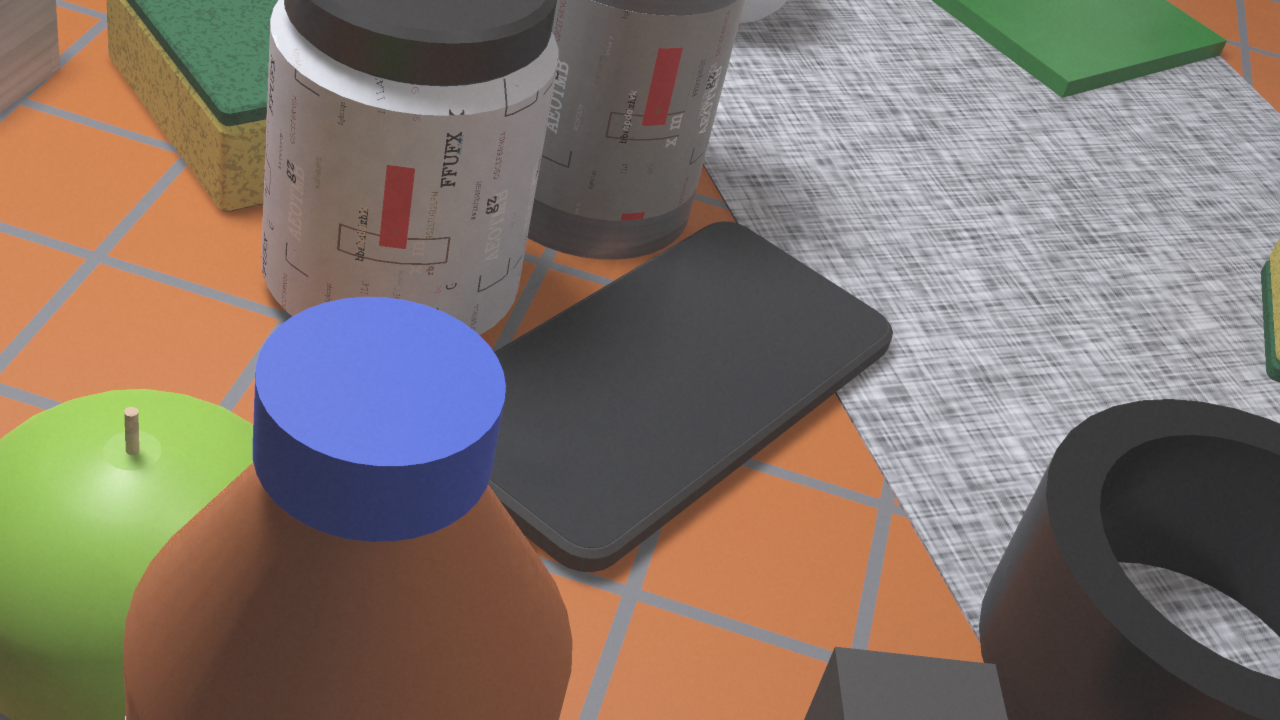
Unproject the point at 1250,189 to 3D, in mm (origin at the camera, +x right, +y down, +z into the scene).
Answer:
(224, -63, 585)

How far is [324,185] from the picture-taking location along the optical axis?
395 mm

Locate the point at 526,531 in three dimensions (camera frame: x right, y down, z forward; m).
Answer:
(-0.028, 0.042, 0.389)

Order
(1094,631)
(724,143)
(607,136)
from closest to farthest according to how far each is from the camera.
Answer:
(1094,631)
(607,136)
(724,143)

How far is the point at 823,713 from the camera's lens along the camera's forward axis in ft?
1.059

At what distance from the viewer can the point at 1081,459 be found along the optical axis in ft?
1.243

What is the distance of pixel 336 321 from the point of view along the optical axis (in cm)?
19.9

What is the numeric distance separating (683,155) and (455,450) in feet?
0.964

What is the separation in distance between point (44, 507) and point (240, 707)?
11.0 cm

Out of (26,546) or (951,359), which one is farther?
(951,359)

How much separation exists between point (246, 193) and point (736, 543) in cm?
17.8

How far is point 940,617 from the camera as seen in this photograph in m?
0.399

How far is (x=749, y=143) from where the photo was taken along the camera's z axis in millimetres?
545

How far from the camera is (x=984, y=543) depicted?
421 mm

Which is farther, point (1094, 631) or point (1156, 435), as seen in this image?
point (1156, 435)

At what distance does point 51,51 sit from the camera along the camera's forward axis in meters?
0.495

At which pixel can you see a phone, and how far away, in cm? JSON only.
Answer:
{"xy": [667, 388], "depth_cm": 43.1}

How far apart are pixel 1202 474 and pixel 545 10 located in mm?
202
